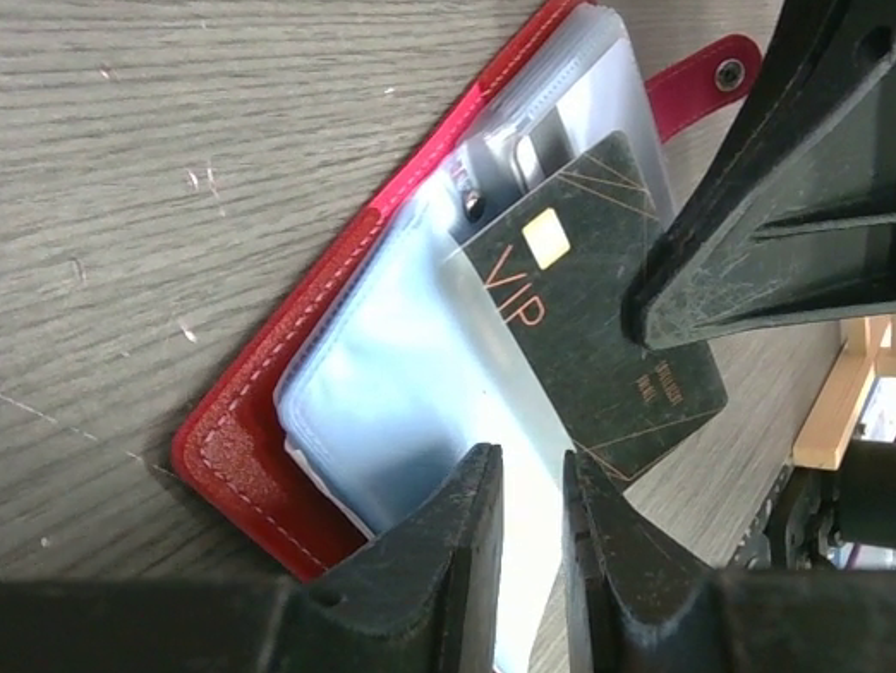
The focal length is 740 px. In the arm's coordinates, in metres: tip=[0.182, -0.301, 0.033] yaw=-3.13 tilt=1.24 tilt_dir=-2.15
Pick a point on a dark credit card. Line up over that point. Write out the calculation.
Dark credit card: at (560, 251)
Going straight down, the gripper lands at: (451, 459)
Gap right in the image ≈ 0.014 m
Gap up in the image ≈ 0.046 m
Image right, in the arm's axes = (cos(yaw), sin(yaw)) = (cos(-3.13), sin(-3.13)) = (-1.000, -0.012)
Image up, in the arm's axes = (-sin(yaw), cos(yaw)) = (0.012, -1.000)
Move = gap right × image right + gap up × image up = 0.014 × (-1.000, -0.012) + 0.046 × (0.012, -1.000) = (-0.013, -0.046) m
Goal = tip + move = (0.182, -0.301) + (-0.013, -0.046) = (0.169, -0.347) m
Distance to move = √((-0.013)² + (-0.046)²) = 0.048 m
Lined up before the move (within 0.02 m)? 0.048 ≥ 0.02, so no
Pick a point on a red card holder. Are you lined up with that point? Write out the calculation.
Red card holder: at (236, 466)
Going straight down, the gripper lands at: (451, 459)
Gap right in the image ≈ -0.055 m
Gap up in the image ≈ 0.004 m
Image right, in the arm's axes = (cos(yaw), sin(yaw)) = (cos(-3.13), sin(-3.13)) = (-1.000, -0.012)
Image up, in the arm's axes = (-sin(yaw), cos(yaw)) = (0.012, -1.000)
Move = gap right × image right + gap up × image up = -0.055 × (-1.000, -0.012) + 0.004 × (0.012, -1.000) = (0.055, -0.003) m
Goal = tip + move = (0.182, -0.301) + (0.055, -0.003) = (0.237, -0.304) m
Distance to move = √(0.055² + (-0.003)²) = 0.055 m
Lined up (within 0.02 m)? 0.055 ≥ 0.02, so no
